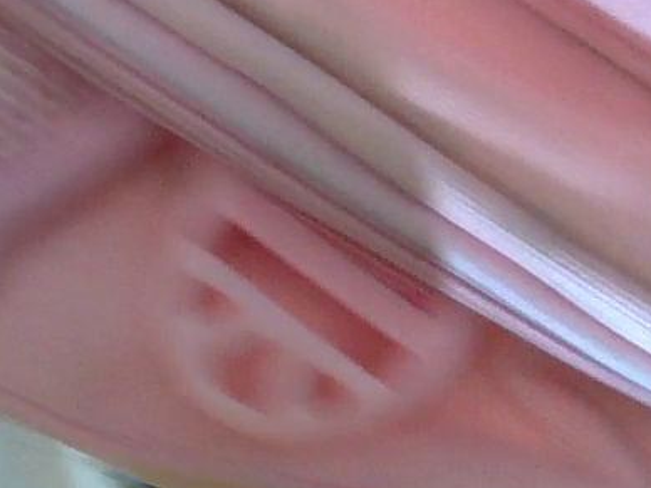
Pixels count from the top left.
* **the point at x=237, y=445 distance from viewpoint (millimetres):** 70
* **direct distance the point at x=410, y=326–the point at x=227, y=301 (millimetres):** 21
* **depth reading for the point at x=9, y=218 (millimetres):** 72
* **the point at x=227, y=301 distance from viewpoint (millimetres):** 73
